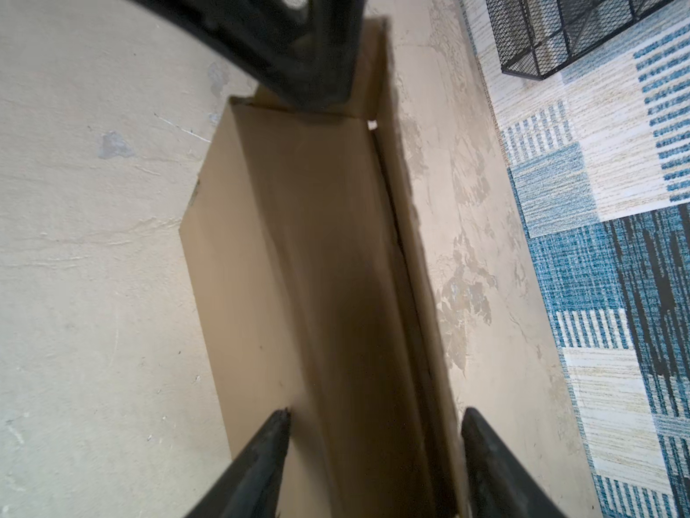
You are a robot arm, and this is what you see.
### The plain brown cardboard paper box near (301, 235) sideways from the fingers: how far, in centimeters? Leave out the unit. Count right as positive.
-2.1

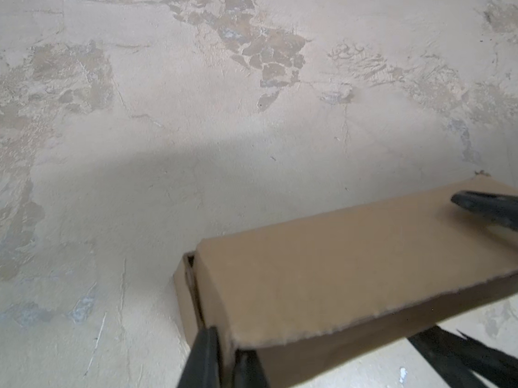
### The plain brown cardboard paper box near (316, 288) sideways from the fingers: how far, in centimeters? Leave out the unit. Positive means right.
+3.0

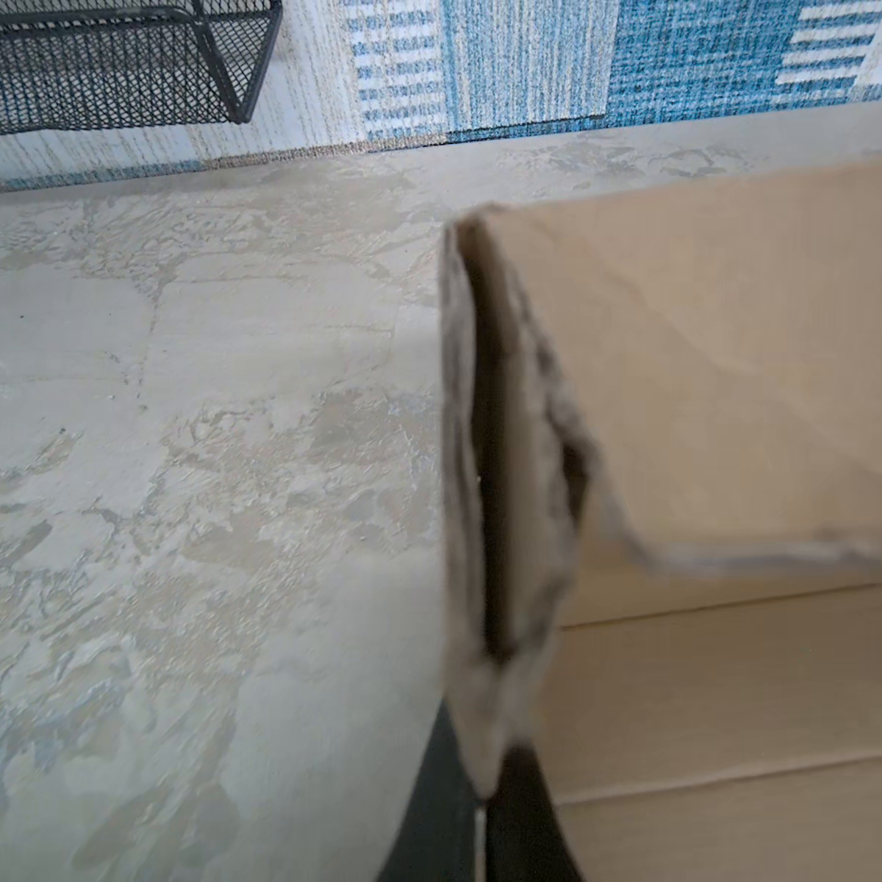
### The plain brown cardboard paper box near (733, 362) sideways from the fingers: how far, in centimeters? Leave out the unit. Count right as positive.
+3.1

